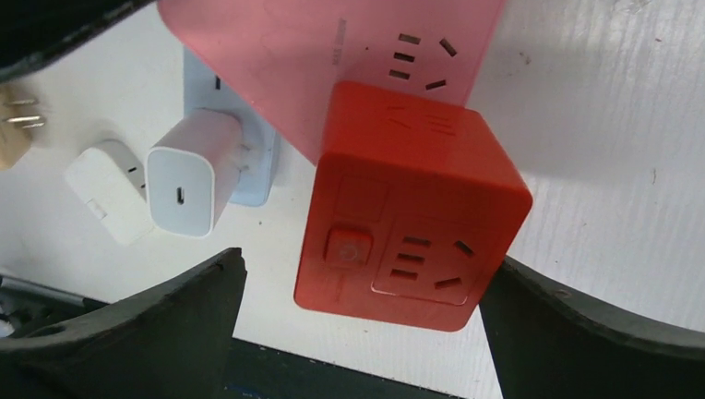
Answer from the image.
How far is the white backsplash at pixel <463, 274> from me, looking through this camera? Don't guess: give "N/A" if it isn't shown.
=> N/A
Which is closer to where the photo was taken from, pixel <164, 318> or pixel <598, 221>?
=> Of pixel <164, 318> and pixel <598, 221>, the lower depth value goes to pixel <164, 318>.
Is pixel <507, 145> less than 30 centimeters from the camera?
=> yes
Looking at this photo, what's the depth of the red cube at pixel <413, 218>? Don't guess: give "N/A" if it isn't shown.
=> The camera is separated from the red cube at pixel <413, 218> by 10.8 centimeters.
